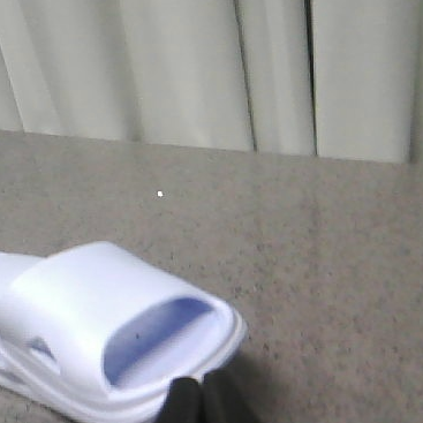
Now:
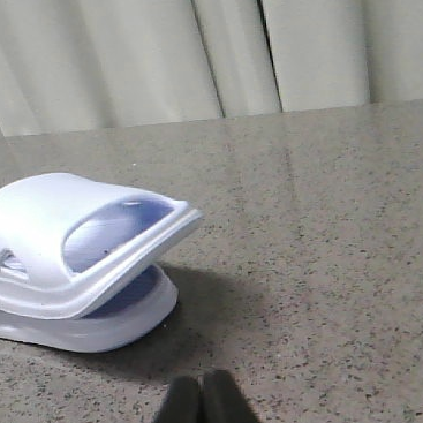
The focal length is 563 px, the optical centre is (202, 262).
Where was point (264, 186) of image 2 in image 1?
[295, 246]
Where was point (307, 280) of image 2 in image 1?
[336, 376]
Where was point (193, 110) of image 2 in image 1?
[224, 138]
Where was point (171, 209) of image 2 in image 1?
[214, 309]
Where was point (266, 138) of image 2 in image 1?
[298, 186]
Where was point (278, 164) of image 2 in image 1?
[310, 221]
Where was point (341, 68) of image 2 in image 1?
[383, 123]
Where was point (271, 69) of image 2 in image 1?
[310, 111]
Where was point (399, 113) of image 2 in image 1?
out of view
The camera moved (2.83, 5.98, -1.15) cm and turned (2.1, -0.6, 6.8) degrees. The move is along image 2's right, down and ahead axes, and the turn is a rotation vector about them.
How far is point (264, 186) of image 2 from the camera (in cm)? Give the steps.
In image 1: (295, 246)
Lens distortion: small
Without the rotation = (295, 246) rotated by (-2.1, 0.6, -6.8) degrees = (300, 255)
Parallax in y = 255 − 186 = 69 px
Pixels from centre = 255 − 262 = -7 px
Depth = (focal length × move down − pixels from centre × move ahead) / parallax = (563 × 5.98 − (-7) × (-1.15)) / 69 = (3366.74 − 8.05) / 69 = 3358.69 / 69 = 48.7 cm
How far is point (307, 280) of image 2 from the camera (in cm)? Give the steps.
In image 1: (336, 376)
Lens distortion: small
Without the rotation = (336, 376) rotated by (-2.1, 0.6, -6.8) degrees = (357, 381)
Parallax in y = 381 − 280 = 101 px
Pixels from centre = 381 − 262 = 119 px
Depth = (focal length × move down − pixels from centre × move ahead) / parallax = (563 × 5.98 − 119 × (-1.15)) / 101 = (3366.74 − (-136.85)) / 101 = 3503.59 / 101 = 34.7 cm
